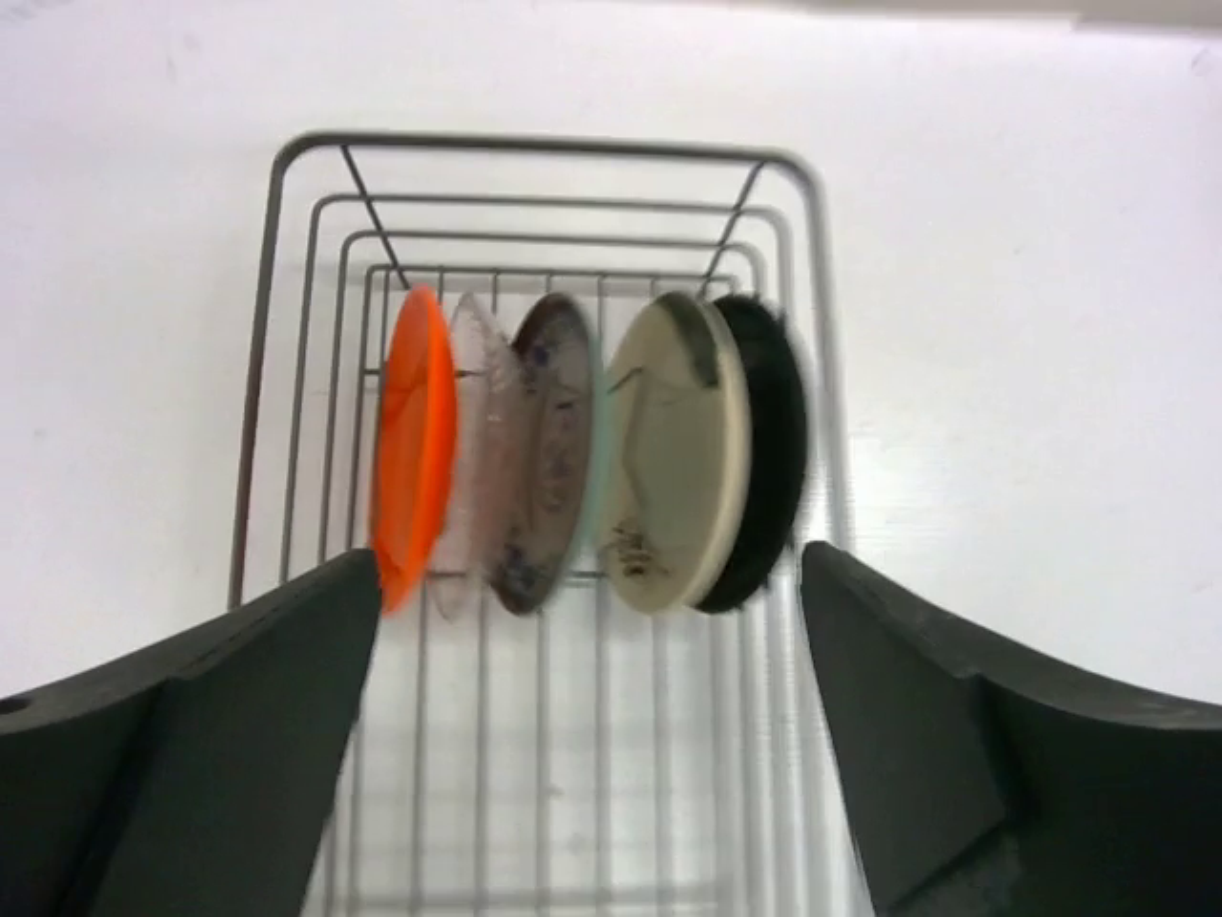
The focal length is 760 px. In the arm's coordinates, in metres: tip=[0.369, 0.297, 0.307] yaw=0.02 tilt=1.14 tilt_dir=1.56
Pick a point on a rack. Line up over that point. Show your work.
Rack: pixel (592, 755)
Going straight down, the gripper lands at: (572, 633)
Gap right in the picture: about 0.012 m
Gap up in the picture: about -0.064 m
Picture right, in the arm's axes = (cos(yaw), sin(yaw)) = (cos(0.02), sin(0.02)) = (1.000, 0.020)
Picture up, in the arm's axes = (-sin(yaw), cos(yaw)) = (-0.020, 1.000)
Move = gap right * picture right + gap up * picture up = 0.012 * (1.000, 0.020) + (-0.064) * (-0.020, 1.000) = (0.013, -0.064) m
New position = tip + move = (0.369, 0.297) + (0.013, -0.064) = (0.382, 0.233) m
Distance to move = sqrt(0.013^2 + (-0.064)^2) = 0.065 m
Lined up to begin with (within 0.02 m)? 0.065 >= 0.02, so no
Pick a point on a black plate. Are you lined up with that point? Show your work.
Black plate: pixel (774, 381)
Going straight down, the gripper lands at: (572, 633)
Gap right in the picture: about 0.082 m
Gap up in the picture: about 0.094 m
Picture right, in the arm's axes = (cos(yaw), sin(yaw)) = (cos(0.02), sin(0.02)) = (1.000, 0.020)
Picture up, in the arm's axes = (-sin(yaw), cos(yaw)) = (-0.020, 1.000)
Move = gap right * picture right + gap up * picture up = 0.082 * (1.000, 0.020) + 0.094 * (-0.020, 1.000) = (0.080, 0.096) m
New position = tip + move = (0.369, 0.297) + (0.080, 0.096) = (0.449, 0.393) m
Distance to move = sqrt(0.080^2 + 0.096^2) = 0.125 m
Lined up (within 0.02 m)? 0.125 >= 0.02, so no
